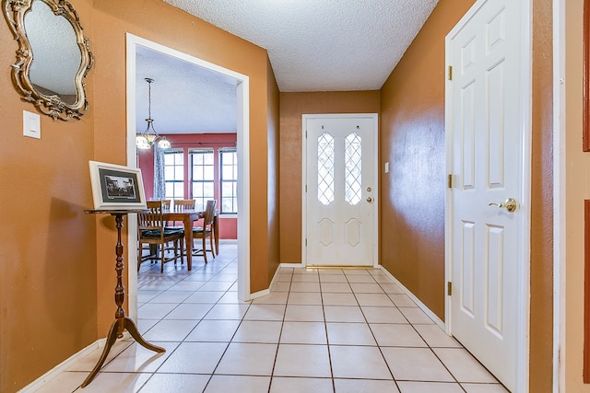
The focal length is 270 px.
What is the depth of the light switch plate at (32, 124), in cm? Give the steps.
Edges: (31, 112), (32, 138)
True size ≈ 12.8 cm
Apparent size = √((32 - 31)² + (138 - 112)²) = 26 px
Distance = focal length × true size / apparent size = 270 × 12.8 / 26 = 132.9 cm
